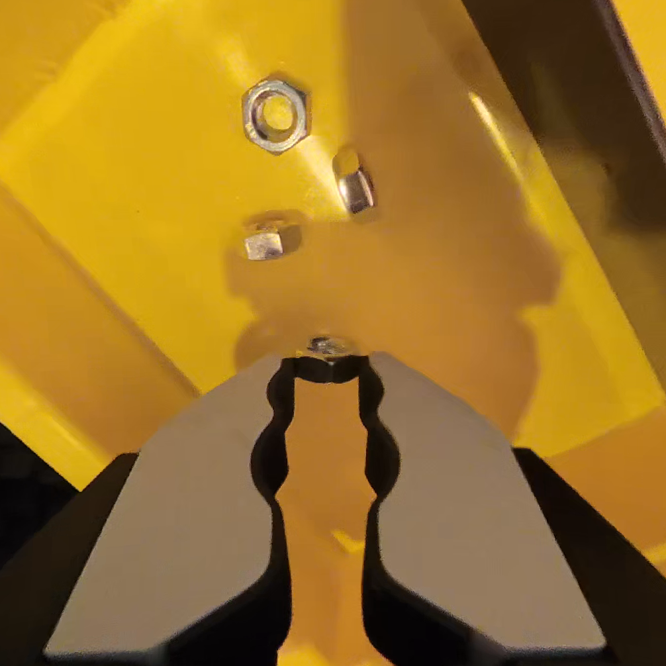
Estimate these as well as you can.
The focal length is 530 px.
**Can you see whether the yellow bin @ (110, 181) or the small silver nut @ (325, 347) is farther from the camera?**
The yellow bin.

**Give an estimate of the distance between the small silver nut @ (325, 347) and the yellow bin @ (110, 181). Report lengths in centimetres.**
Roughly 8.1 centimetres in a straight line.

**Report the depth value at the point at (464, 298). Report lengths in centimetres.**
16.5 centimetres, roughly.

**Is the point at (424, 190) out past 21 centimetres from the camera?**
No

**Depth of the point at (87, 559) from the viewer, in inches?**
It's 2.8 inches away.

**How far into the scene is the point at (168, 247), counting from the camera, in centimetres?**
16.6 centimetres from the camera.

